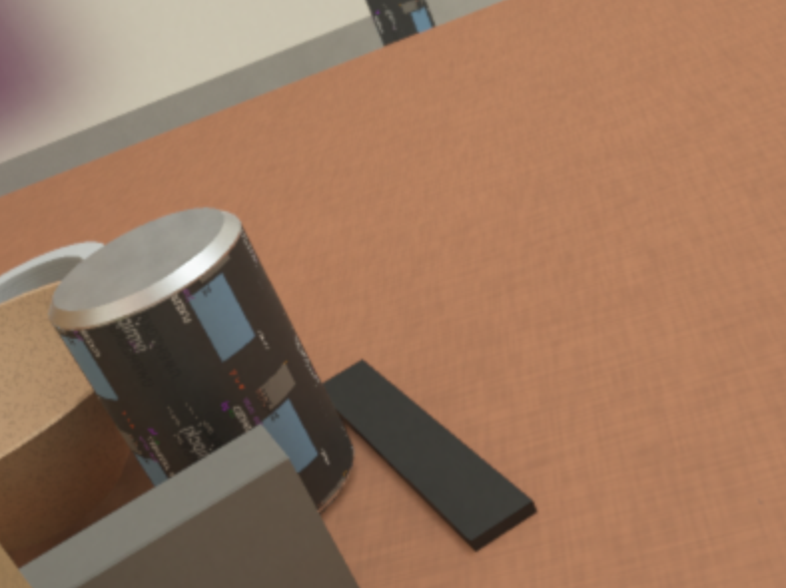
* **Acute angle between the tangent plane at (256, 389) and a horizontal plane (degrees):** 90
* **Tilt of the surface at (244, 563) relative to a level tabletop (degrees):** 90
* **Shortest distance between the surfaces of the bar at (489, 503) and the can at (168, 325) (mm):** 4
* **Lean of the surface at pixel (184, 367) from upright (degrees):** 0
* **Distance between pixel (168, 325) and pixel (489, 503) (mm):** 121
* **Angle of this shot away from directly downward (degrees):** 65
